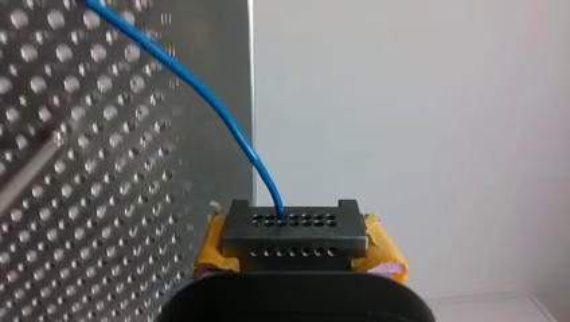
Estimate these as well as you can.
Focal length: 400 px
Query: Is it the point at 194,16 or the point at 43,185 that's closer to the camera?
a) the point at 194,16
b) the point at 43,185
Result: a) the point at 194,16
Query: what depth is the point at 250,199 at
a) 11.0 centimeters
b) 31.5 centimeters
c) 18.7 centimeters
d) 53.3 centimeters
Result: b) 31.5 centimeters
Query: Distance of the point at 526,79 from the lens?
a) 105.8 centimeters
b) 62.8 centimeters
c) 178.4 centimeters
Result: a) 105.8 centimeters
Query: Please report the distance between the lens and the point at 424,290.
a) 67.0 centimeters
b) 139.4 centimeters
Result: b) 139.4 centimeters
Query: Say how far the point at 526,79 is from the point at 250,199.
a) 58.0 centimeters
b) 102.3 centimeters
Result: b) 102.3 centimeters
